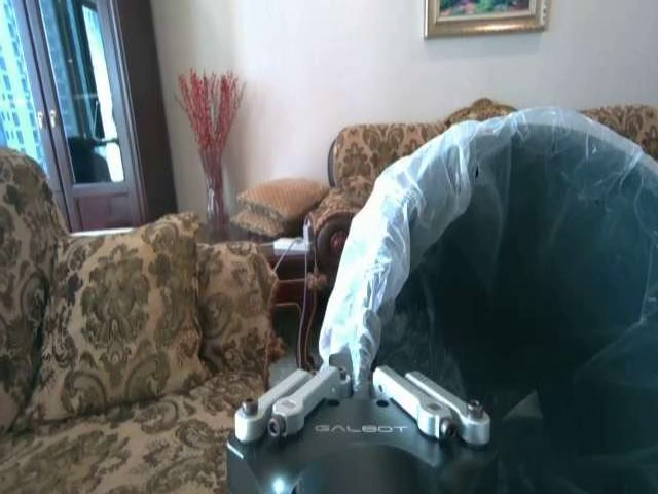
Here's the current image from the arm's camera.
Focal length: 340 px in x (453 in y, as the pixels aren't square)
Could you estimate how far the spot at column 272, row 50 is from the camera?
In this image, the depth of the spot at column 272, row 50 is roughly 221 cm.

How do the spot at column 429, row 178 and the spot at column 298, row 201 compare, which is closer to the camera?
The spot at column 429, row 178 and the spot at column 298, row 201 differ in depth, and the closer of them is the spot at column 429, row 178.

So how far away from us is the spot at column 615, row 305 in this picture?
The image puts the spot at column 615, row 305 at a depth of 23 cm.

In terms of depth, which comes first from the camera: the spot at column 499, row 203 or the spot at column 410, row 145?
Of the spot at column 499, row 203 and the spot at column 410, row 145, the shallower in depth is the spot at column 499, row 203.

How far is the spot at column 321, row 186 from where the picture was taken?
Measured from the camera, the spot at column 321, row 186 is 205 cm away.

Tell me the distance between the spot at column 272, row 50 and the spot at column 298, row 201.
The straight-line distance between the spot at column 272, row 50 and the spot at column 298, row 201 is 87 cm.

